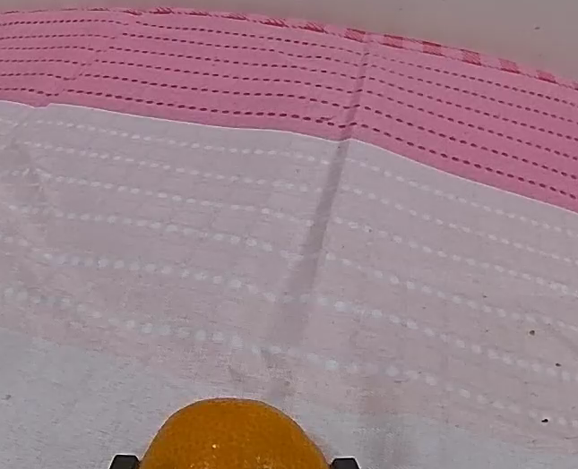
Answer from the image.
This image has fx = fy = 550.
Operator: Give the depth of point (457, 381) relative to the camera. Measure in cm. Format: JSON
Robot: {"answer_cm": 14.6}
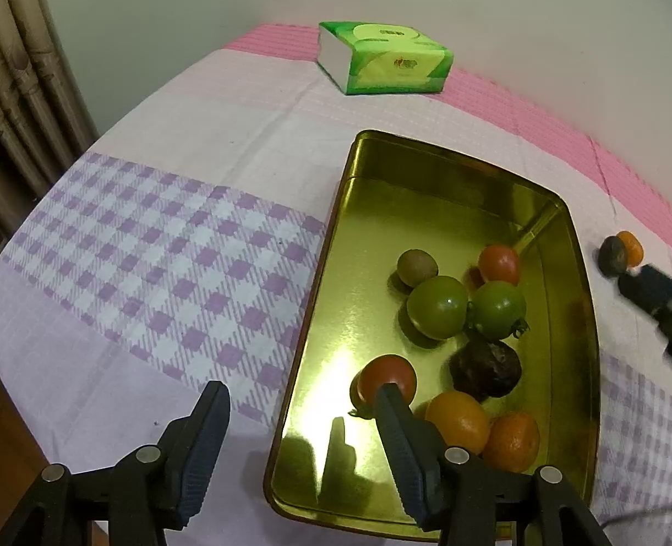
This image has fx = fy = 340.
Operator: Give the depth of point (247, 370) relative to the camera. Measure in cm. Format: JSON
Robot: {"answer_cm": 17.5}
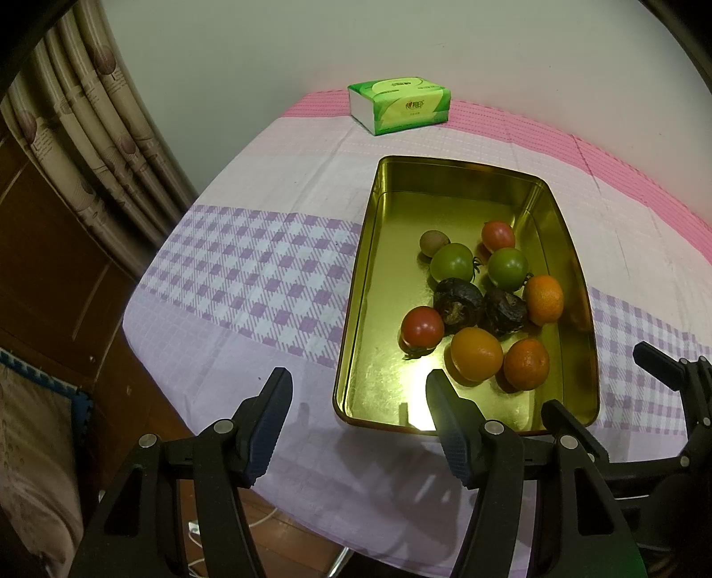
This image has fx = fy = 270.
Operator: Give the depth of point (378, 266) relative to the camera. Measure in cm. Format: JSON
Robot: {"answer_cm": 23.3}
